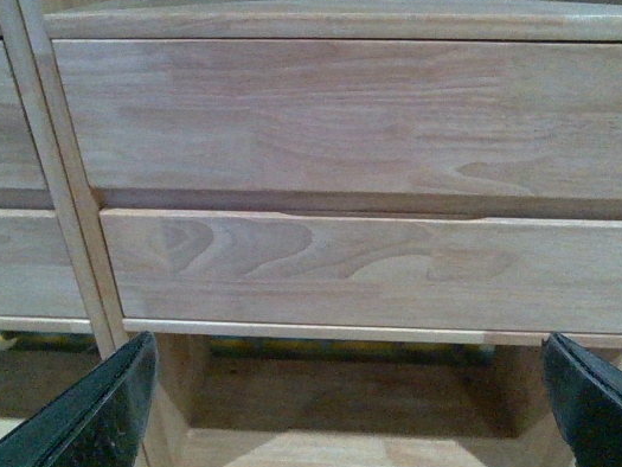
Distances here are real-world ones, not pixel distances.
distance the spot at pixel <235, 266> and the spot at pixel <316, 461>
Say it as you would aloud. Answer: nineteen inches
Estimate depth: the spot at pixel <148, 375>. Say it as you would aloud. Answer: four inches
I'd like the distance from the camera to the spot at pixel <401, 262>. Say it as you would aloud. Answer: nineteen inches
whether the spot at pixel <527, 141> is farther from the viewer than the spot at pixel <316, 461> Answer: no
